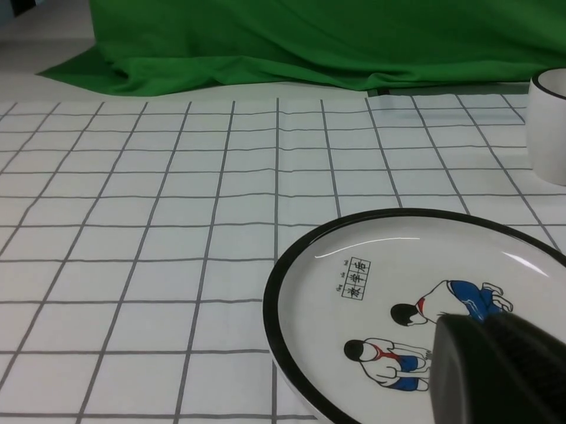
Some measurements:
How far is the cartoon plate @ x=421, y=258 away from the spot at pixel x=381, y=291 in cm? Tell me briefly. About 4.1 cm, straight-line.
I want to know how far the cartoon plate @ x=421, y=258 is from the camera. In cm, please. Tell me briefly. Depth: 34.3 cm.
The spot at pixel x=410, y=65 vs the spot at pixel x=559, y=76: how much deeper into the scene is the first in cm? Tell me briefly. Roughly 17.3 cm.
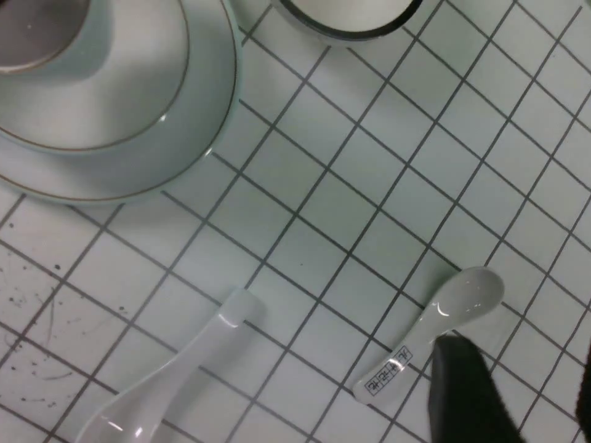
How far is the spot at pixel x=514, y=169 away from the printed spoon @ x=434, y=327 in cm? Tell me briefly. About 14.1 cm, straight-line.
I want to know how far the spot at pixel x=582, y=38 is from the camera. In cm, please. Tell me briefly. Depth: 45.1 cm.
